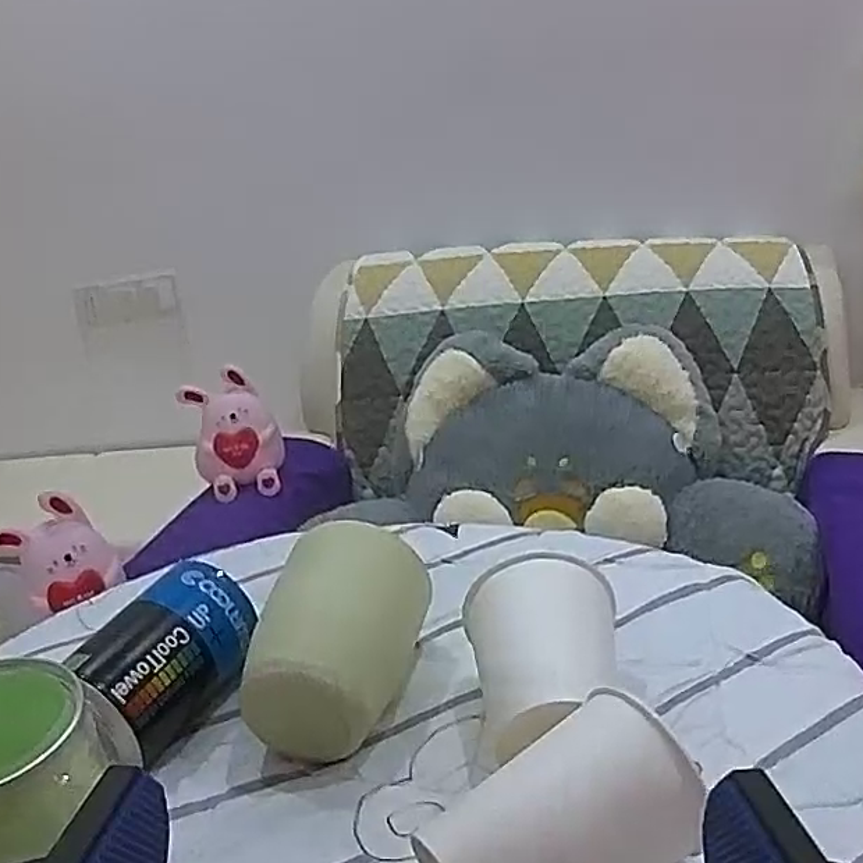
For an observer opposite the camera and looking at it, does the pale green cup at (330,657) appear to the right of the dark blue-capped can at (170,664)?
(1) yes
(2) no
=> 2
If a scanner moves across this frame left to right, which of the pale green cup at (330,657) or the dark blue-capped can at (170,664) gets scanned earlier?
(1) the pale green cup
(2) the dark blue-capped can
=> 2
